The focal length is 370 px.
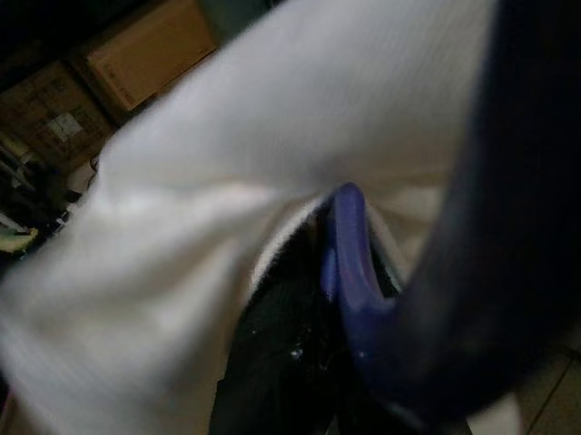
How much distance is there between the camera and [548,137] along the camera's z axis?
5.5 cm

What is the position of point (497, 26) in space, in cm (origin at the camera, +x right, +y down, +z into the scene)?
(3.5, -3.2, 6.2)

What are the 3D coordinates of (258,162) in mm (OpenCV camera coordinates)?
(-7, -10, 72)

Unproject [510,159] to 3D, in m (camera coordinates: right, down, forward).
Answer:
(0.035, -0.009, 0.058)

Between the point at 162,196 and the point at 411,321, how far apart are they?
0.055 m

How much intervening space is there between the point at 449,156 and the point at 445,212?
0.012m

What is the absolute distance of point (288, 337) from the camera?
0.190 ft

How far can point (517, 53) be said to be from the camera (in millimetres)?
66

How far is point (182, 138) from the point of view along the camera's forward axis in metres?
0.075

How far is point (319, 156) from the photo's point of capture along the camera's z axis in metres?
0.069

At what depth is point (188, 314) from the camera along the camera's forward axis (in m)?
0.068

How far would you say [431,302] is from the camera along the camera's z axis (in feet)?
0.198

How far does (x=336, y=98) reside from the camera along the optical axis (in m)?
0.062

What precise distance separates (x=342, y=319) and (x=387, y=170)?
0.030 meters

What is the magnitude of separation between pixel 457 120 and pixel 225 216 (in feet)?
0.155

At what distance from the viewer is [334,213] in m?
0.070
